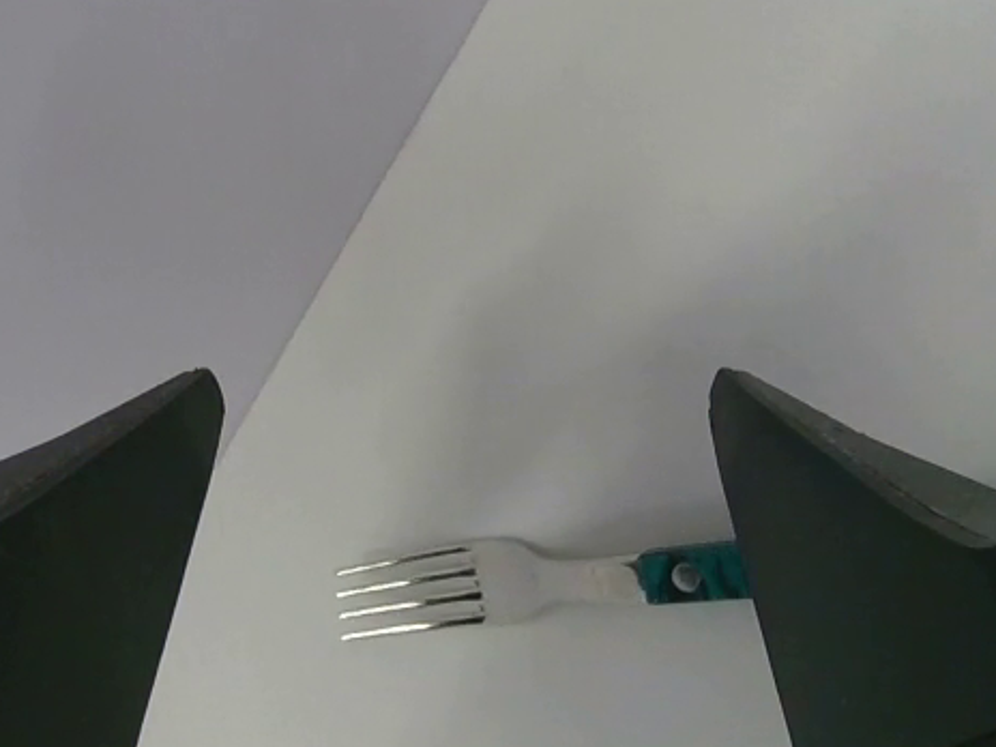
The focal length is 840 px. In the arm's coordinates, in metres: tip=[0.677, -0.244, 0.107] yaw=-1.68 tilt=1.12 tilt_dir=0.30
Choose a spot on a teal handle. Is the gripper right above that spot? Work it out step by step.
Teal handle: at (707, 572)
Going straight down, the gripper lands at: (633, 404)
Gap right in the picture ≈ 0.017 m
Gap up in the picture ≈ -0.038 m
Picture right, in the arm's axes = (cos(yaw), sin(yaw)) = (cos(-1.68), sin(-1.68)) = (-0.109, -0.994)
Picture up, in the arm's axes = (-sin(yaw), cos(yaw)) = (0.994, -0.109)
Move = gap right · picture right + gap up · picture up = 0.017 · (-0.109, -0.994) + (-0.038) · (0.994, -0.109) = (-0.040, -0.013) m
Goal = tip + move = (0.677, -0.244) + (-0.040, -0.013) = (0.637, -0.257) m
Length of the move = √((-0.040)² + (-0.013)²) = 0.042 m
Lined up (within 0.02 m)? 0.042 ≥ 0.02, so no
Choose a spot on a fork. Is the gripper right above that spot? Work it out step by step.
Fork: at (488, 580)
Going straight down, the gripper lands at: (633, 404)
Gap right in the picture ≈ -0.047 m
Gap up in the picture ≈ -0.049 m
Picture right, in the arm's axes = (cos(yaw), sin(yaw)) = (cos(-1.68), sin(-1.68)) = (-0.109, -0.994)
Picture up, in the arm's axes = (-sin(yaw), cos(yaw)) = (0.994, -0.109)
Move = gap right · picture right + gap up · picture up = -0.047 · (-0.109, -0.994) + (-0.049) · (0.994, -0.109) = (-0.044, 0.052) m
Goal = tip + move = (0.677, -0.244) + (-0.044, 0.052) = (0.633, -0.192) m
Length of the move = √((-0.044)² + 0.052²) = 0.068 m
Lined up (within 0.02 m)? 0.068 ≥ 0.02, so no
